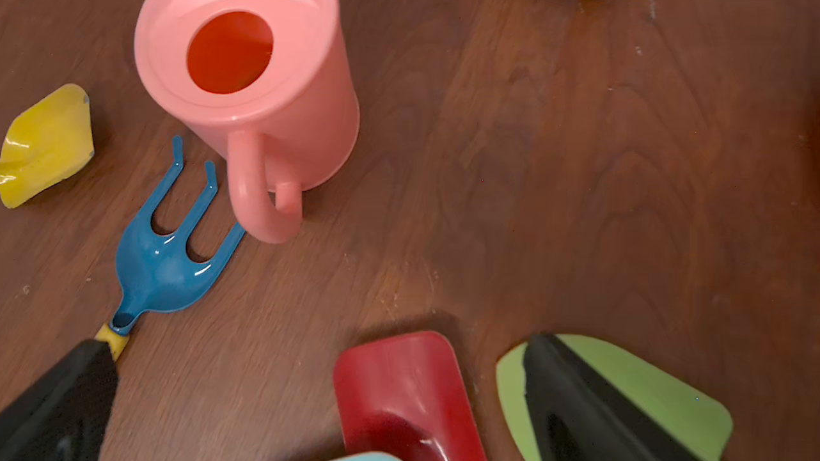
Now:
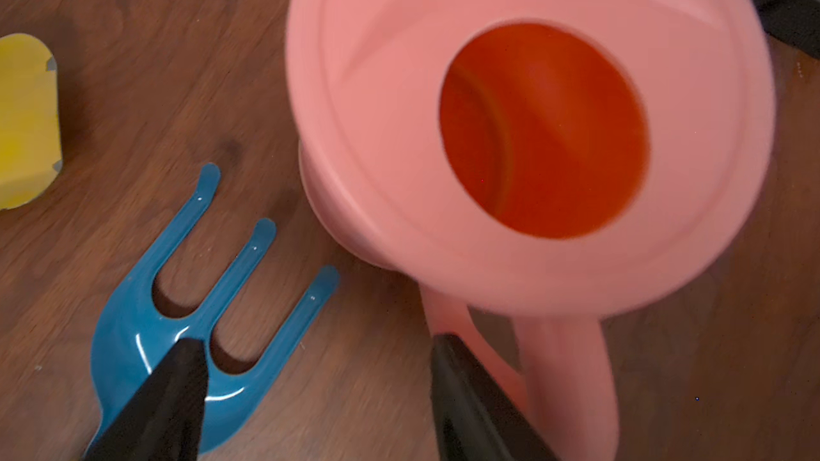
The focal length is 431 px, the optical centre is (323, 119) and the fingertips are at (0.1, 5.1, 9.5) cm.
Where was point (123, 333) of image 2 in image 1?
[134, 249]
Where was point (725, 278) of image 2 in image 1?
[532, 155]
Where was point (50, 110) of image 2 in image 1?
[86, 126]
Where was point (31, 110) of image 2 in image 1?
[76, 128]
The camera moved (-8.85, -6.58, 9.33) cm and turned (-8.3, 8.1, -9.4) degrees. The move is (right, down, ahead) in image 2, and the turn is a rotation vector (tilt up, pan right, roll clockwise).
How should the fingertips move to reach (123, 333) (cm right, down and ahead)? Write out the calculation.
Match in image 1: (134, 249)
Lens distortion: small
Without the rotation = (134, 249) rotated by (8.3, -8.1, 9.4) degrees = (48, 152)
Disparity in y = 152 - 333 = -181 px
Pixels from centre = 152 - 119 = 33 px
Depth = (focal length * move down - pixels from centre * move ahead) / disparity = (431 * (-6.58) - 33 * 9.33) / (-181) = (-2835.98 - 307.89) / (-181) = -3143.87 / (-181) = 17.4 cm
Right of the camera ≈ -8.0 cm
Down from the camera ≈ 8.1 cm
From the fingertips = (right, down, depth) - fingertips = (-8.0, 8.1, 17.4) - (0.1, 5.1, 9.5) = (-8.1, 3.0, 7.9) cm
Would closing now pinch that exact spot? no
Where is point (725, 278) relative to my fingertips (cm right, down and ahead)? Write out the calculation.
Match in image 1: (532, 155)
Lens distortion: small
Without the rotation = (532, 155) rotated by (8.3, -8.1, 9.4) degrees = (457, 119)
Disparity in x = 457 - 725 = -268 px
Pixels from centre = 457 - 323 = 134 px
Depth = (focal length * move right - pixels from centre * move ahead) / disparity = (431 * (-8.85) - 134 * 9.33) / (-268) = (-3814.35 - 1250.22) / (-268) = -5064.57 / (-268) = 18.9 cm
Right of the camera ≈ 17.7 cm
Down from the camera ≈ 6.5 cm
From the fingertips = (right, down, depth) - fingertips = (17.7, 6.5, 18.9) - (0.1, 5.1, 9.5) = (17.6, 1.4, 9.4) cm
Would closing now pinch that exact spot? no
